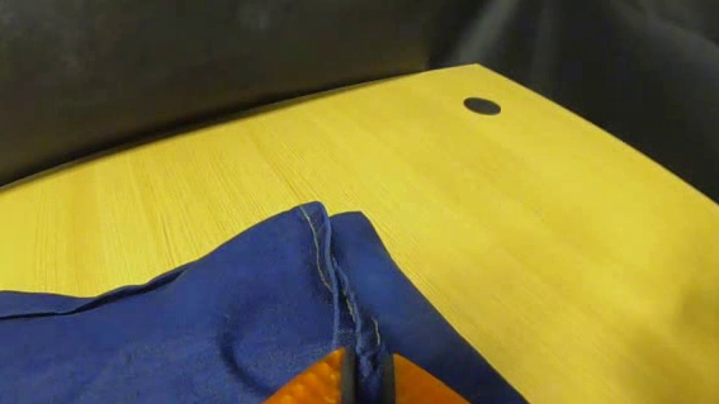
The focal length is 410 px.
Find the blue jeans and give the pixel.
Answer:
[164, 370]

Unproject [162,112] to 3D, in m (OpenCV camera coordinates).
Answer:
(-0.226, -0.117, 0.418)

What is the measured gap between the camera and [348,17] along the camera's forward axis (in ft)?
1.522

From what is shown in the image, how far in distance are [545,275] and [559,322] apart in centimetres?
5.0

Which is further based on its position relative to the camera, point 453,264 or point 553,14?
point 553,14

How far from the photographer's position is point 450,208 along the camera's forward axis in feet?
1.196

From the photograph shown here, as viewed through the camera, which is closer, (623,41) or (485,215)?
(485,215)

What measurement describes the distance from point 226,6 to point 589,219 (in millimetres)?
452

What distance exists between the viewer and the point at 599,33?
0.635 m

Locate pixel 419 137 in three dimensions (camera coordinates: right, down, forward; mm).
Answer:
(68, -85, 459)

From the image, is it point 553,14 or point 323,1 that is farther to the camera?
point 553,14

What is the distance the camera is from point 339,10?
1.477 ft

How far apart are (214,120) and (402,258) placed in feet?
1.005

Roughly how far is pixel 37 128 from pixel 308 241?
36.1 cm

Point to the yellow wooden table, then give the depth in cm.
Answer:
(531, 205), 37.3 cm

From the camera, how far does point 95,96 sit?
1.160 ft

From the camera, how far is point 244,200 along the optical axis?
0.359 metres

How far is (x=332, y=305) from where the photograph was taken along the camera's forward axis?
0.606 feet

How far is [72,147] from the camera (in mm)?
378
